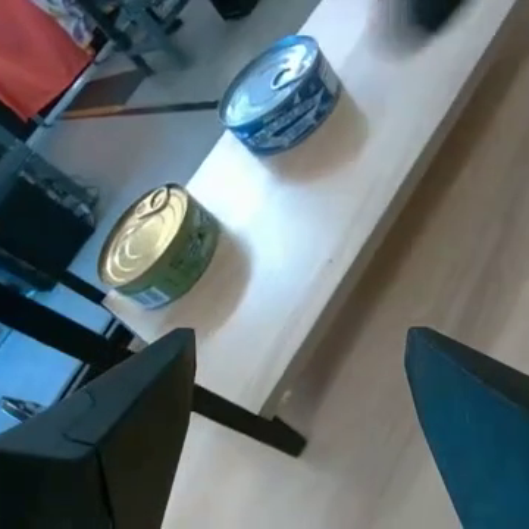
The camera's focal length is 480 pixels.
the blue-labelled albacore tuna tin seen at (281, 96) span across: 80 mm
